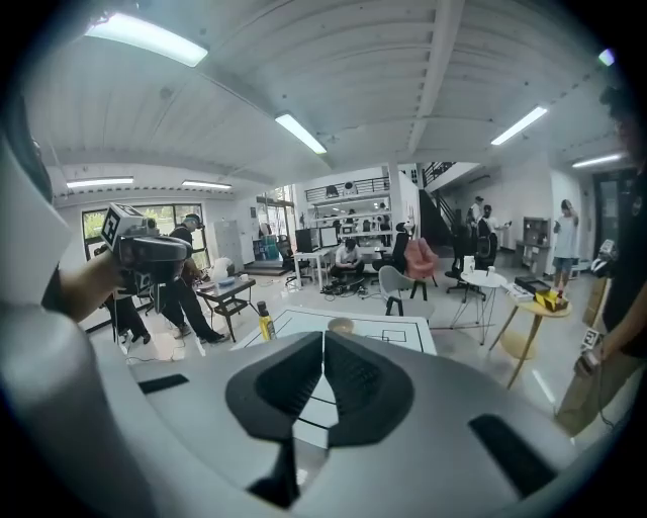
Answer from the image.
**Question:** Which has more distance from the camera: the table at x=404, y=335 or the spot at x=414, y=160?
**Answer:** spot at x=414, y=160

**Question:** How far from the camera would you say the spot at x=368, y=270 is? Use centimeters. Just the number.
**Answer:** 337.8

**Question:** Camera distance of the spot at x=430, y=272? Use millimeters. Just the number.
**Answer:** 2393

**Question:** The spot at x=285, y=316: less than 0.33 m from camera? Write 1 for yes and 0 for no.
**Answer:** 0

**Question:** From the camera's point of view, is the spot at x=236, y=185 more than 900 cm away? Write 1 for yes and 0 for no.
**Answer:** 0

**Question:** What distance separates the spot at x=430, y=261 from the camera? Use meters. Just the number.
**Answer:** 2.472

